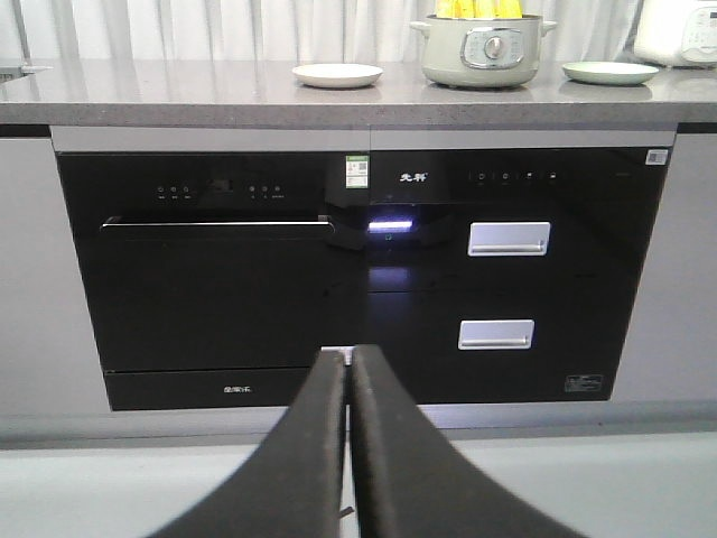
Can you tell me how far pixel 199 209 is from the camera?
1085 mm

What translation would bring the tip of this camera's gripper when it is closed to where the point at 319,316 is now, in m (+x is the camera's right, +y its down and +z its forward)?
(-0.057, 0.121, 1.078)

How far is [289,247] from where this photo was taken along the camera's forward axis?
112.2 centimetres

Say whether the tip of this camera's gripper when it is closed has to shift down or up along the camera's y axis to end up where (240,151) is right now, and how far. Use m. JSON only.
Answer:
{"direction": "up", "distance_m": 0.208}

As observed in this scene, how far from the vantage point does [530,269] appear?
1.191m

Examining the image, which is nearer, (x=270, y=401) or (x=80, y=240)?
(x=80, y=240)

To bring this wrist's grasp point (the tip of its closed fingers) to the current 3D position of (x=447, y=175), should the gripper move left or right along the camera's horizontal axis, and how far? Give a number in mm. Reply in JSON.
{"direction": "right", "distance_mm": 200}

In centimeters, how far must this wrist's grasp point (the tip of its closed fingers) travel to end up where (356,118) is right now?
94.6

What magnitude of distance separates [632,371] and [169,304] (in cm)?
107.9

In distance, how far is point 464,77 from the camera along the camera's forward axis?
44.98 inches

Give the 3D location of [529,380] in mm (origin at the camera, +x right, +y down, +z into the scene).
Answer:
(434, 317, 1321)

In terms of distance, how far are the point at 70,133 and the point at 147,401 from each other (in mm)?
621

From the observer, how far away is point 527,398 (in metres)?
1.351

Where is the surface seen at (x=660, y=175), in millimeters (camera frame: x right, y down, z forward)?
(625, -142, 1114)

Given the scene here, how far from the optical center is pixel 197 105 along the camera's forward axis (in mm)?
997

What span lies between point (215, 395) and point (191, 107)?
2.151 feet

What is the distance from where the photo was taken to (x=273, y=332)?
1.209 m

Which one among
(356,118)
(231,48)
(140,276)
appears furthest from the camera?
(231,48)

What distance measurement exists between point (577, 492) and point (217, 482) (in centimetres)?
81.3

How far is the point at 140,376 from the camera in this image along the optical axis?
1.243m

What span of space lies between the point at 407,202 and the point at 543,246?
0.306 m

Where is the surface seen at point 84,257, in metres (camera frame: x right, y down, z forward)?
(-0.518, 0.021, 1.109)

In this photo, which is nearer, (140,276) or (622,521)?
(140,276)

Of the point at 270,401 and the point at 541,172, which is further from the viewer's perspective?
the point at 270,401

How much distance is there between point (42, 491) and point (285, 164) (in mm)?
891

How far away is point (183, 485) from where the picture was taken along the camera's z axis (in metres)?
1.231

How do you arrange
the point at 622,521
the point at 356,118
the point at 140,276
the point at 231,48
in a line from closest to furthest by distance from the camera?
1. the point at 356,118
2. the point at 140,276
3. the point at 622,521
4. the point at 231,48
